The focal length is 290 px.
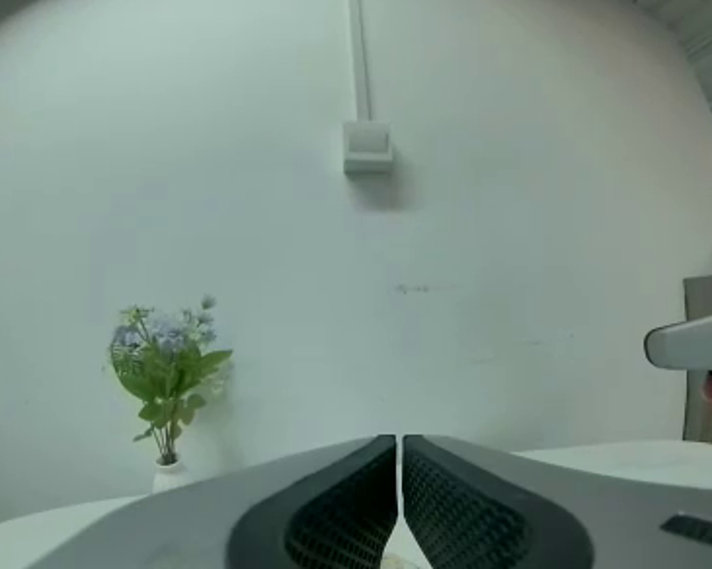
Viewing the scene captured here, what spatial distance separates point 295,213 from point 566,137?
0.681m

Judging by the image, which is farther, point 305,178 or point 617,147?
point 617,147

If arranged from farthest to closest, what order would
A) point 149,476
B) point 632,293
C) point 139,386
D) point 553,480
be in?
point 632,293, point 149,476, point 139,386, point 553,480

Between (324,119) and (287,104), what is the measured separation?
81mm

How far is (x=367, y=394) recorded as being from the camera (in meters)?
0.481

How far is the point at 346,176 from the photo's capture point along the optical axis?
518 mm

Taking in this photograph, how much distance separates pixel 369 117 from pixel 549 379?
0.645 metres

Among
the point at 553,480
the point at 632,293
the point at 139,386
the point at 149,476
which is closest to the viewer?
the point at 553,480

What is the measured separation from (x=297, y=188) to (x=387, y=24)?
18.92 inches

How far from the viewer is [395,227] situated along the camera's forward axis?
0.518 metres

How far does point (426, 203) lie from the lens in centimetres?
52.9

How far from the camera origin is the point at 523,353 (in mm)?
517

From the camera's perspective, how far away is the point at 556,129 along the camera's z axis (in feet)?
1.928

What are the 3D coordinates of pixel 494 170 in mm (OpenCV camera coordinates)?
(284, -242, 552)

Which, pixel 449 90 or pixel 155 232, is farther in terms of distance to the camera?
pixel 449 90

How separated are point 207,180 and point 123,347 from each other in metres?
0.316

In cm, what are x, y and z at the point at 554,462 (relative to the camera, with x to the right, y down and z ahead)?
(31.2, 28.9, 36.2)

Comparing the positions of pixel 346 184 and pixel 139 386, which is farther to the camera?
pixel 346 184

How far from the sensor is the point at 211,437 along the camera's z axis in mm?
446

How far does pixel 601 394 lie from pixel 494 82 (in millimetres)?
795

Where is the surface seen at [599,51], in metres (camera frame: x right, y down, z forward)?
(0.822, -0.840, 0.667)

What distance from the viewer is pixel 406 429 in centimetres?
47.9

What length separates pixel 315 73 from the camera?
534 millimetres
